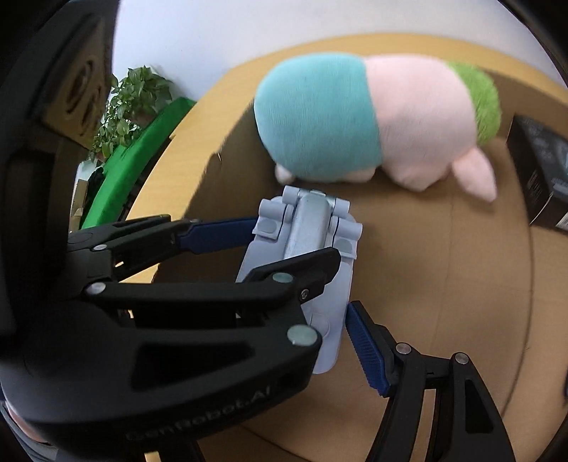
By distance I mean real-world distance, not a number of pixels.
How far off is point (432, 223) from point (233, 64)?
2.833ft

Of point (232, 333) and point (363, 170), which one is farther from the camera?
point (363, 170)

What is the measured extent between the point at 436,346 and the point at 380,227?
0.10 metres

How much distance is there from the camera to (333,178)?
0.510 feet

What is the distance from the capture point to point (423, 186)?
0.14 metres

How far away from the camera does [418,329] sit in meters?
0.11

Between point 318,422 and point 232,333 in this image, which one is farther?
point 318,422

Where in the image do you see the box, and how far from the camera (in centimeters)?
[444, 284], 11.5 centimeters

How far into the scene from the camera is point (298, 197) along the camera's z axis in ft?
0.47

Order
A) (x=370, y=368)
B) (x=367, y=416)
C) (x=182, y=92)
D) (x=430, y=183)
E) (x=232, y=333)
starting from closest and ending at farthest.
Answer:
(x=232, y=333) < (x=370, y=368) < (x=367, y=416) < (x=430, y=183) < (x=182, y=92)

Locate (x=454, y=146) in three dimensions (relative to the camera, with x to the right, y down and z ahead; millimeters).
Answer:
(107, -62, 95)

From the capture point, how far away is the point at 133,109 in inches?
24.20

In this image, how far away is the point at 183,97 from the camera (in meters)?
0.77

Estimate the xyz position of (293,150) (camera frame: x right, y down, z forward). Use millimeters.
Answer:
(6, -64, 137)

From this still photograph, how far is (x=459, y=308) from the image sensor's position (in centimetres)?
10.4

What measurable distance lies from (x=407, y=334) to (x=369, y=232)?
7.8 centimetres

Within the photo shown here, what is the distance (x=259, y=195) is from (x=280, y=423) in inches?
7.32

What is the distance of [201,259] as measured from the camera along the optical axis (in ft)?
0.47
